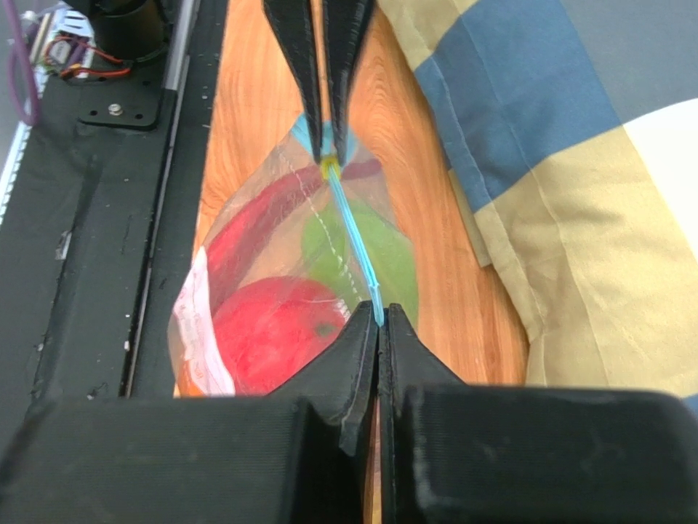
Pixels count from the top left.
Question: Estimate how far from the lens pixel x=134, y=127 is. I need it in m.
Answer: Roughly 0.453 m

Question: So how far away from us is pixel x=664, y=241 in this picture? I need it in m.
Answer: Roughly 0.314 m

Question: In this image, is pixel x=501, y=114 over 0.2 m away from the camera?
Answer: Yes

Question: Pixel x=9, y=428 from pixel x=134, y=127, distance? I need it in m.
Answer: Roughly 0.270 m

Question: What distance is pixel x=615, y=193 from the camera at? I need it in m.
Answer: Roughly 0.331 m

Question: I want to know how far pixel x=64, y=119 is from the camera. I need it in m.
Answer: Roughly 0.449 m

Question: Less than 0.2 m between the lens and pixel x=9, y=428?
Answer: No

